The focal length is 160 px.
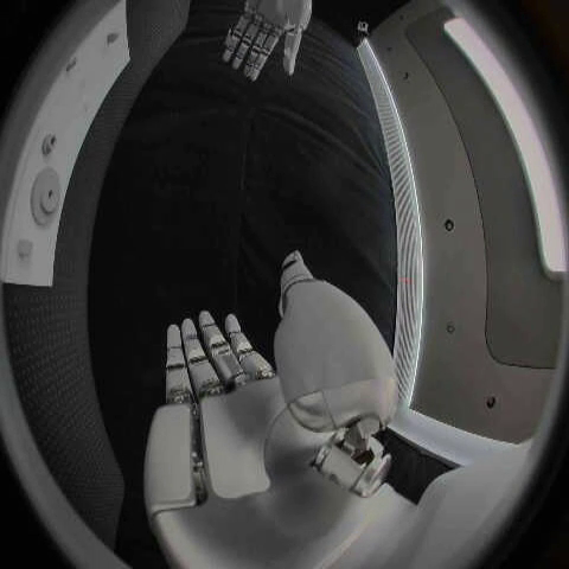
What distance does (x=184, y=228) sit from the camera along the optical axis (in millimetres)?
501

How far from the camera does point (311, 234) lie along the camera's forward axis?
2.226ft

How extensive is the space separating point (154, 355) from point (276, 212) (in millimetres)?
638

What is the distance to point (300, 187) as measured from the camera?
67.5 centimetres

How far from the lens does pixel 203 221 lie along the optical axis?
1.737 ft

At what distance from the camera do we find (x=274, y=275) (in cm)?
61.8

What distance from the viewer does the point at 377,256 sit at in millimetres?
831

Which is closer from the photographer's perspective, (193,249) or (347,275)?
(193,249)

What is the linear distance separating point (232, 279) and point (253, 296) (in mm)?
91

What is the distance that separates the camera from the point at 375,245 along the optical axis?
2.718 feet

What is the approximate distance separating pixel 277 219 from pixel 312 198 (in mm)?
201

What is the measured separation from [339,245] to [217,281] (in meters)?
0.558

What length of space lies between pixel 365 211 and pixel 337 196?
0.719 feet

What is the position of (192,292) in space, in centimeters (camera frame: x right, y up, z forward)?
(-30.3, -2.3, 50.9)

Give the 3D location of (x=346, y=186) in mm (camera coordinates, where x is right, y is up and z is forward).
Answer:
(370, 431, 780)

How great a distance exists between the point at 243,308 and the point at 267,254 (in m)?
0.189

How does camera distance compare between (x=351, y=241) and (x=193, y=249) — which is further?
(x=351, y=241)

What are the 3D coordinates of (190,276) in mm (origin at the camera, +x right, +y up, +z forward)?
(-312, 20, 508)

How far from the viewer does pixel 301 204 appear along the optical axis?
672 mm

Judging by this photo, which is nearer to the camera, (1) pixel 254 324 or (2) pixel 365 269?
(1) pixel 254 324

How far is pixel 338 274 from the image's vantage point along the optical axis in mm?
716
